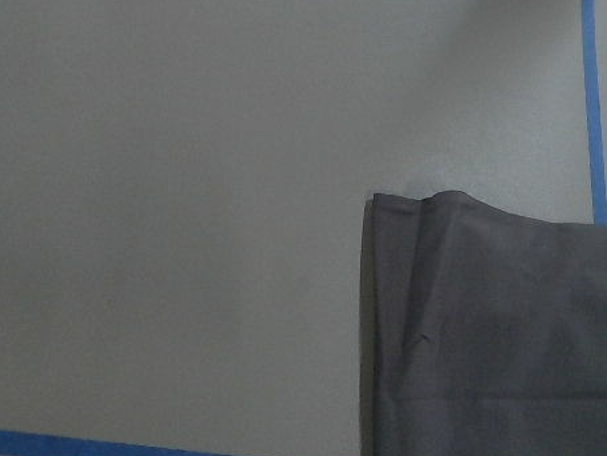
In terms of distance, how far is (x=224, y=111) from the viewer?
1.112 feet

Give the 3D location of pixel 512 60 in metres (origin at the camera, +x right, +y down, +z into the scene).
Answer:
(0.134, -0.107, 0.388)

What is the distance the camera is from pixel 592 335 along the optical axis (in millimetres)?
331

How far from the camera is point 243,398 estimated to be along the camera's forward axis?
0.289 meters

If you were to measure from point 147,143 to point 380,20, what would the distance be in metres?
0.163

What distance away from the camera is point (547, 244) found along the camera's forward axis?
346 millimetres

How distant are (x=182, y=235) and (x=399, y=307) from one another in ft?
0.378

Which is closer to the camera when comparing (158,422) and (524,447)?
(158,422)

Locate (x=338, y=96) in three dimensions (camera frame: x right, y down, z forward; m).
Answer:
(0.020, -0.076, 0.356)

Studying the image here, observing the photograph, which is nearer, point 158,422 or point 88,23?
point 158,422

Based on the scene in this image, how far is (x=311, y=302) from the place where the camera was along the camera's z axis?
0.311 m

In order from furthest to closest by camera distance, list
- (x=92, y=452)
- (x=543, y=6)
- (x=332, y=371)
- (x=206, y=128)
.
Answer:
(x=543, y=6) > (x=206, y=128) > (x=332, y=371) > (x=92, y=452)

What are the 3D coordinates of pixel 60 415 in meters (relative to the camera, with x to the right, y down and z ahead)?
(-0.104, 0.081, 0.274)

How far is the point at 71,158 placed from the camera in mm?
314

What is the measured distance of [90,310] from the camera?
0.291 meters

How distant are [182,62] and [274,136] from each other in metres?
0.066

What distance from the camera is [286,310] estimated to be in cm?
30.7

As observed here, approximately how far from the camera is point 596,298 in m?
0.340

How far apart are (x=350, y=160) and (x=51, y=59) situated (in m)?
0.166

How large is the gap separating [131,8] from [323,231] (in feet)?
0.542

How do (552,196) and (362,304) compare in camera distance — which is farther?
(552,196)

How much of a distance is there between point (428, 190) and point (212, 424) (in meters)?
0.169

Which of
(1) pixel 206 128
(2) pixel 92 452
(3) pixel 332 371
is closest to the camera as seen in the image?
(2) pixel 92 452
